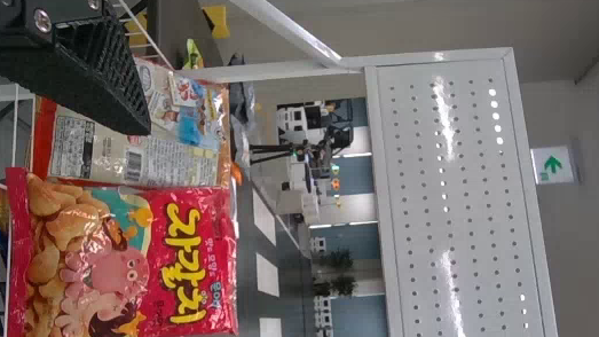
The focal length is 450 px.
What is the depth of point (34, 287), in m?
0.401
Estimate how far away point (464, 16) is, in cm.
212.8
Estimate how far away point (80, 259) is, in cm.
40.5
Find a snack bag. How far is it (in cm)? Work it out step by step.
Location: (117, 266)
Endpoints: (12, 268), (234, 268)
Size in the image = 234 - 12 = 222 px
Real size ~ 21.5 cm
Depth = focal length * real size / size in the image = 450 * 21.5 / 222 = 43.6 cm
